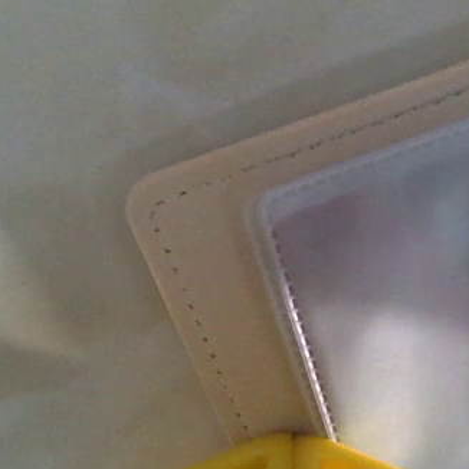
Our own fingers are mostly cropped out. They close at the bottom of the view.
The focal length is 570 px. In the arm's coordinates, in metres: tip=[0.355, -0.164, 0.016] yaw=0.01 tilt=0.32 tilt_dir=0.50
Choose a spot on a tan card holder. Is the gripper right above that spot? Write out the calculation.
Tan card holder: at (187, 209)
Where the gripper would land: (288, 453)
Offset right in the picture ≈ -0.016 m
Offset up in the picture ≈ 0.044 m
Picture right, in the arm's axes = (cos(yaw), sin(yaw)) = (cos(0.01), sin(0.01)) = (1.000, 0.010)
Picture up, in the arm's axes = (-sin(yaw), cos(yaw)) = (-0.010, 1.000)
Move = offset right × picture right + offset up × picture up = -0.016 × (1.000, 0.010) + 0.044 × (-0.010, 1.000) = (-0.016, 0.044) m
Target = tip + move = (0.355, -0.164) + (-0.016, 0.044) = (0.339, -0.120) m
Distance to move = √((-0.016)² + 0.044²) = 0.047 m
Lined up (within 0.02 m)? 0.047 ≥ 0.02, so no
